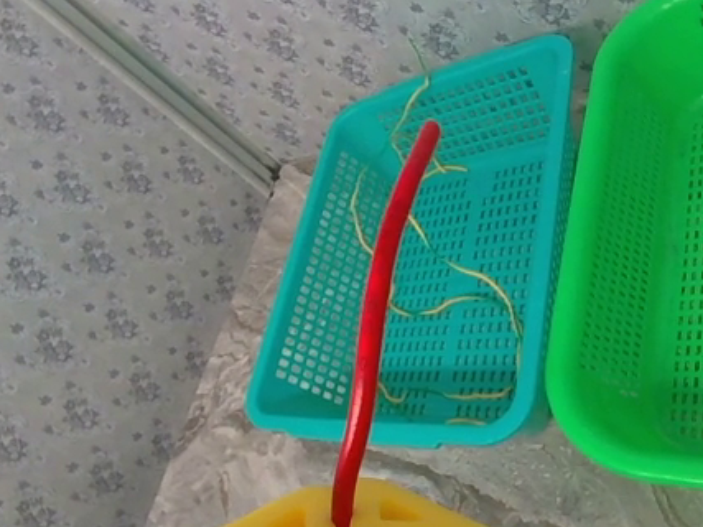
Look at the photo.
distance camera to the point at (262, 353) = 57.0 centimetres.
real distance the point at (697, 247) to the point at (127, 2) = 64.0 centimetres.
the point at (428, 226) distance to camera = 66.7 centimetres.
